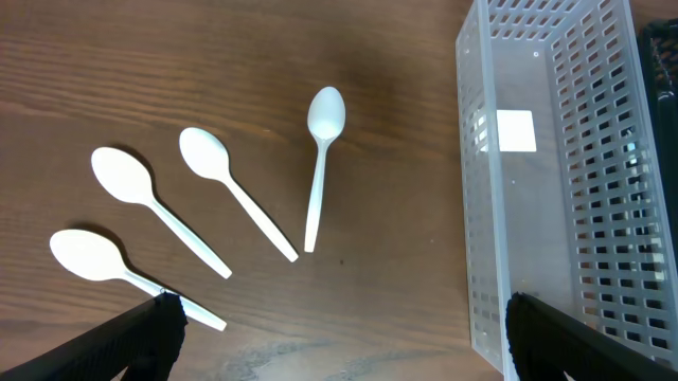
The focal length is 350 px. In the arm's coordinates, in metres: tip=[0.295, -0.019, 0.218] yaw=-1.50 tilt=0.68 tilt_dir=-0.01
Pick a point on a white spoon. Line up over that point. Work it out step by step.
White spoon: at (123, 176)
Going straight down, the gripper lands at: (323, 281)
Error right in the image ≈ -0.190 m
Error up in the image ≈ 0.095 m
Image right, in the arm's axes = (cos(yaw), sin(yaw)) = (cos(-1.50), sin(-1.50)) = (0.071, -0.997)
Image up, in the arm's axes = (-sin(yaw), cos(yaw)) = (0.997, 0.071)
Move = error right × image right + error up × image up = -0.190 × (0.071, -0.997) + 0.095 × (0.997, 0.071) = (0.081, 0.196) m
Goal = tip + move = (0.295, -0.019) + (0.081, 0.196) = (0.376, 0.177) m
Length of the move = √(0.081² + 0.196²) = 0.212 m
Lined up already (within 0.02 m)? 0.212 ≥ 0.02, so no
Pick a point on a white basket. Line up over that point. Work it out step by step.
White basket: at (568, 238)
Going straight down, the gripper lands at: (323, 281)
Error right in the image ≈ 0.240 m
Error up in the image ≈ 0.041 m
Image right, in the arm's axes = (cos(yaw), sin(yaw)) = (cos(-1.50), sin(-1.50)) = (0.071, -0.997)
Image up, in the arm's axes = (-sin(yaw), cos(yaw)) = (0.997, 0.071)
Move = error right × image right + error up × image up = 0.240 × (0.071, -0.997) + 0.041 × (0.997, 0.071) = (0.058, -0.236) m
Goal = tip + move = (0.295, -0.019) + (0.058, -0.236) = (0.353, -0.255) m
Length of the move = √(0.058² + (-0.236)²) = 0.243 m
Lined up already (within 0.02 m)? 0.243 ≥ 0.02, so no
